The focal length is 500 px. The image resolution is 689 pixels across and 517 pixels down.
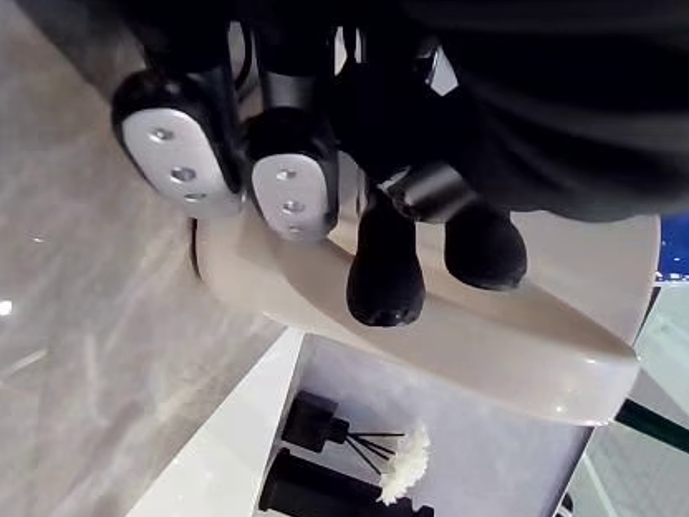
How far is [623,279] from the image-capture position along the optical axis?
0.228m

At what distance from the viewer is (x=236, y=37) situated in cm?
12.8

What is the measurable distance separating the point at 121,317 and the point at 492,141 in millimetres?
111

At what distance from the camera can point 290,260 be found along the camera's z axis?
0.481ft

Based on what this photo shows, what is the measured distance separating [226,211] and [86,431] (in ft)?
0.263

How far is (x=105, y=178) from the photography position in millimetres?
112

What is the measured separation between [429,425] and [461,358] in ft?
1.610

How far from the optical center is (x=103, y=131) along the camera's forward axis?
10.6 cm

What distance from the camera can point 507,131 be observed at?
0.221 feet

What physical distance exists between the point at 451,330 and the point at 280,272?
0.174ft

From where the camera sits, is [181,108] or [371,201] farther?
[371,201]

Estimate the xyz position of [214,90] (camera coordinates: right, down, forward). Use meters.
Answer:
(-0.022, -0.028, 0.085)

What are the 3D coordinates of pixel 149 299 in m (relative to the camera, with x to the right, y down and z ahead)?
(-0.057, 0.012, 0.152)

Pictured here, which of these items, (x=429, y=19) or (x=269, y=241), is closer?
(x=429, y=19)

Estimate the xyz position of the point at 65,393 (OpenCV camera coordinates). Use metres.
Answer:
(-0.068, 0.033, 0.128)

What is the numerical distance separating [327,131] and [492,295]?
7.9 cm

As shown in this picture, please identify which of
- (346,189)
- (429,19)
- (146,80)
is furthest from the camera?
(346,189)

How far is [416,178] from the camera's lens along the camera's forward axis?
94 mm

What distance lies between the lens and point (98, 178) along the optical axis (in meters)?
0.110

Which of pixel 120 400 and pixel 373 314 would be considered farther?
pixel 120 400

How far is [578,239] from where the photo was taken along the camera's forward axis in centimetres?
22.4

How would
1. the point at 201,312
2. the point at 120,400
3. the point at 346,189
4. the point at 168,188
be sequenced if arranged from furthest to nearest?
the point at 201,312
the point at 120,400
the point at 346,189
the point at 168,188

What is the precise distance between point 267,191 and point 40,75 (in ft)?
0.137
